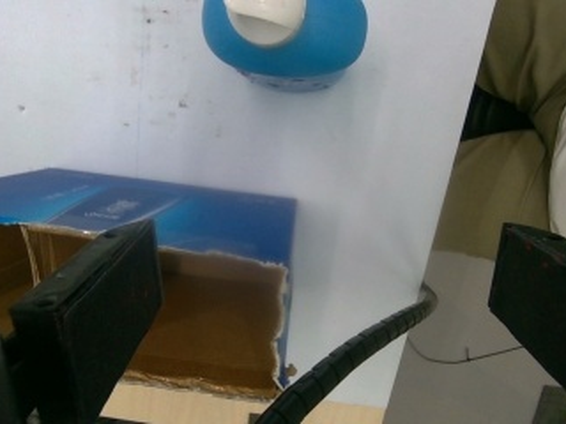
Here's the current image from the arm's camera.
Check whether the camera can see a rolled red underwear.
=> No
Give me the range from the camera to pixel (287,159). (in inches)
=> About 14.8 inches
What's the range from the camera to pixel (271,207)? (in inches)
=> About 13.5 inches
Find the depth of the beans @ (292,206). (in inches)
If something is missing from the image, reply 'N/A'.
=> N/A
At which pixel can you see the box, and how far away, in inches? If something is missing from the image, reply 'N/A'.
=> (177,292), 14.2 inches
